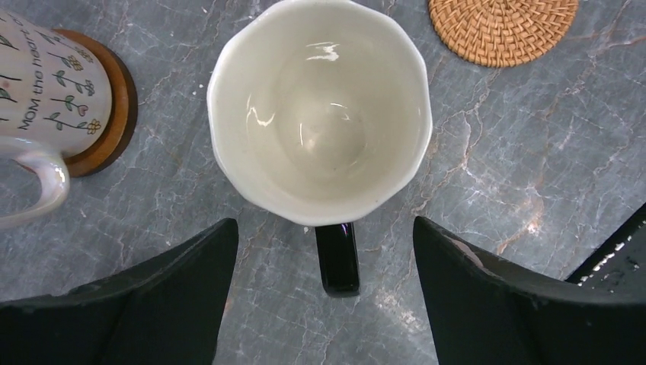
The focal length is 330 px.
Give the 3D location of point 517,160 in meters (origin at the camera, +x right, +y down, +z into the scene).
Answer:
(0.134, -0.016, 0.232)

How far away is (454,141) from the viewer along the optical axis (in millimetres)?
234

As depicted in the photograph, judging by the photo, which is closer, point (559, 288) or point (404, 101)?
point (559, 288)

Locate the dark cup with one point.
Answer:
(320, 113)

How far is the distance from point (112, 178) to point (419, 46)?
0.821ft

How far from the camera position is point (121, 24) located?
0.25m

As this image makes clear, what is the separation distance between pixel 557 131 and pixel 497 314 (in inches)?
8.21

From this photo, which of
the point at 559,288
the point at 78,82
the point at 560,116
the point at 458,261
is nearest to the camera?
the point at 559,288

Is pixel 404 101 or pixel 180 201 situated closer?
pixel 404 101

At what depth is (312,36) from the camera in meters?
0.13

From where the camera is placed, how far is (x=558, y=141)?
0.23 m

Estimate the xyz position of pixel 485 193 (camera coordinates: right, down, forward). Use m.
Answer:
(0.113, 0.007, 0.234)

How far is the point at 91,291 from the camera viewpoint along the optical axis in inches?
2.85

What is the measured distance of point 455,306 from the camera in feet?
0.33

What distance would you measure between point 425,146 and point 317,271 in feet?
0.51

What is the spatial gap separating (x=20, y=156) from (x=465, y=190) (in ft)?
0.94

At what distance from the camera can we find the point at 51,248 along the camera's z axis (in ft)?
0.84

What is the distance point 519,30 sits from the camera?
224 mm
